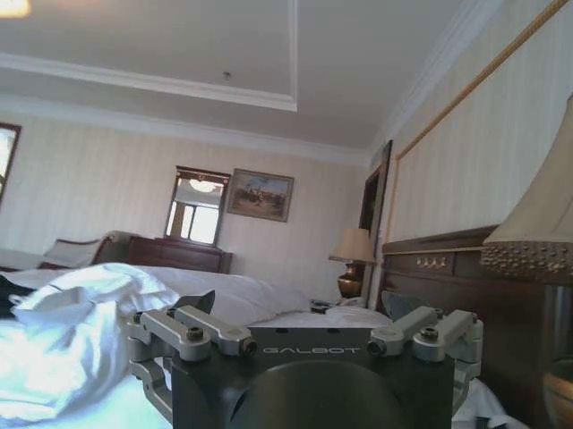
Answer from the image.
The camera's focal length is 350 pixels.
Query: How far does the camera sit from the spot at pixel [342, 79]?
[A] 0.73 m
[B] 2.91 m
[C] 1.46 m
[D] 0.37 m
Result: [B] 2.91 m
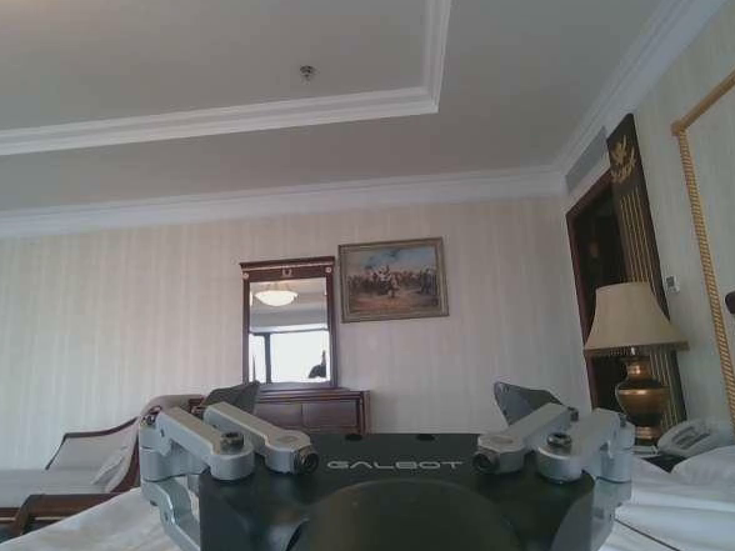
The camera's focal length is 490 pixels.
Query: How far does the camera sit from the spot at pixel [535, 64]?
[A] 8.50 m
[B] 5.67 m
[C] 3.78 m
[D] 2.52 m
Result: [D] 2.52 m
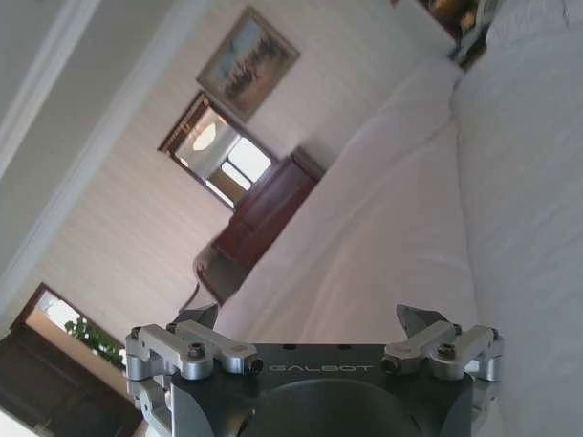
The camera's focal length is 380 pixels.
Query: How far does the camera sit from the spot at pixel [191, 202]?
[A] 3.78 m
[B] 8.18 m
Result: [A] 3.78 m
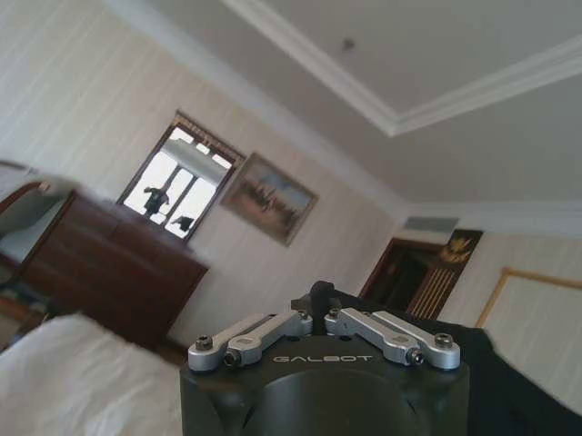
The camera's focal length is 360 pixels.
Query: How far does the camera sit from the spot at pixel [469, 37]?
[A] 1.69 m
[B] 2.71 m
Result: [A] 1.69 m
